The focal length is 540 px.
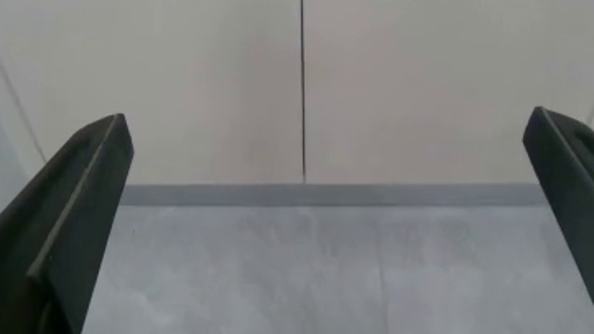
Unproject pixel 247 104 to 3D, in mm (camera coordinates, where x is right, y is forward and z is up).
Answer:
(-72, 771, 91)

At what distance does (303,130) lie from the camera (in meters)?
0.808

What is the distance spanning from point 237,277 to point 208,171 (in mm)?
196

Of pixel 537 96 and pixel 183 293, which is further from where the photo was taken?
pixel 183 293

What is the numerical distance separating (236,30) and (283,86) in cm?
10.7

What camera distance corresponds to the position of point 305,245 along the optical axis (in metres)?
0.976

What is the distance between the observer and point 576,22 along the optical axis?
66.5cm

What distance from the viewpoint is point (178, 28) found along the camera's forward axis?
2.229 ft

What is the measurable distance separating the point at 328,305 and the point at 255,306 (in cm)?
11.9

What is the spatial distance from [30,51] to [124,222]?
405 mm

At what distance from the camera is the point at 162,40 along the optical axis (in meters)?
0.692

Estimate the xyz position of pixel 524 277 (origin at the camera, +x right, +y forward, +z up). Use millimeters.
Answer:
(378, 902, -183)

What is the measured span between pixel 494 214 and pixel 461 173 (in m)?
0.187

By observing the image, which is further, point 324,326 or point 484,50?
point 324,326

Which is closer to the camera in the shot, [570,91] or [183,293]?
[570,91]

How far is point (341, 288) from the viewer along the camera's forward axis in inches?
35.71

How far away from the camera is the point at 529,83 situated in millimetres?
735

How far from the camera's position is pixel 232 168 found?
0.870 meters

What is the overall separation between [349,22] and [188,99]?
0.256m

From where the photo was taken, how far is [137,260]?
0.958 meters

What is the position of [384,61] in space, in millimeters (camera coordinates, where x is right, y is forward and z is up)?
(115, 712, 141)
